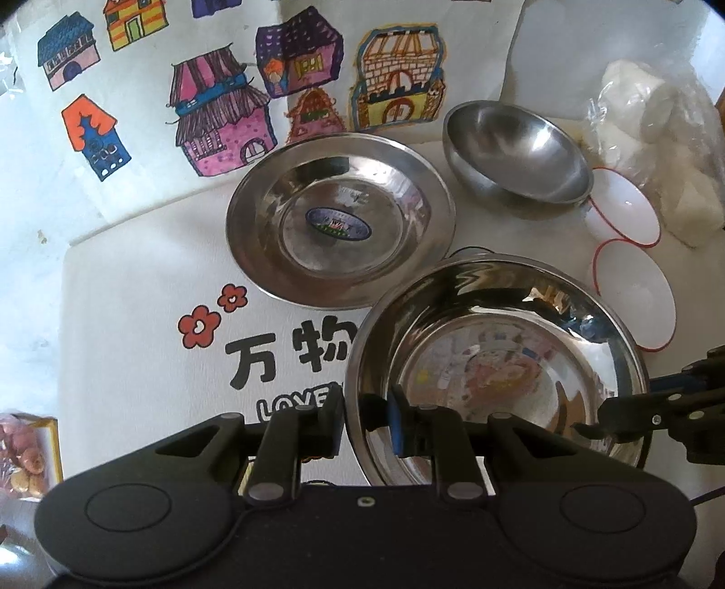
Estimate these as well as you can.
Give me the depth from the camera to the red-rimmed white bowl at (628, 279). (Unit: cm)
21.7
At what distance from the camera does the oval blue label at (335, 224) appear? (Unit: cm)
24.9
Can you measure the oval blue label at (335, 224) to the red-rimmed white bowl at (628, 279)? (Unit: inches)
9.6
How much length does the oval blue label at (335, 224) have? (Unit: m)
0.053
